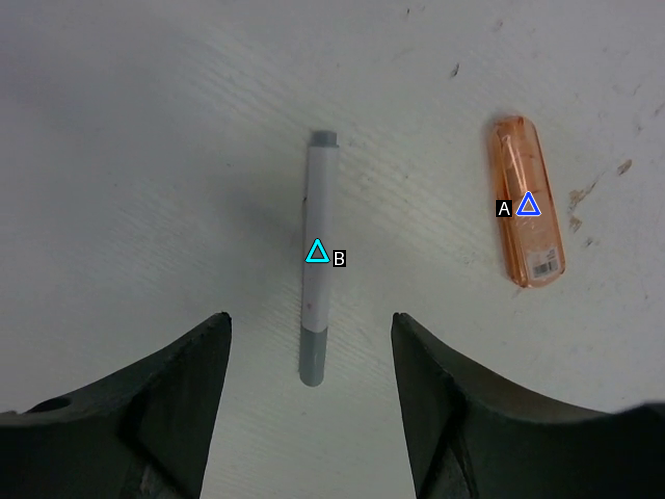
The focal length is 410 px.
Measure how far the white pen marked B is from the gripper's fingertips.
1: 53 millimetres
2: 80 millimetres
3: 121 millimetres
1
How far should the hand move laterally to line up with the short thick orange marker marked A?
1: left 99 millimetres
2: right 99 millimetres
2
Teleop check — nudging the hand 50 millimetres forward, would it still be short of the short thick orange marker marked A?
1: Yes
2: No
1
